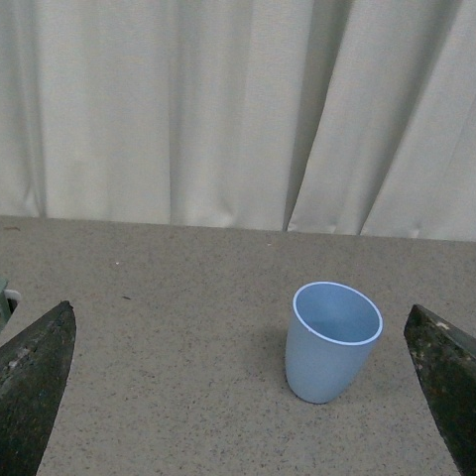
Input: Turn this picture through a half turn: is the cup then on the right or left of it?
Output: left
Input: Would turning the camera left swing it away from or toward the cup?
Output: away from
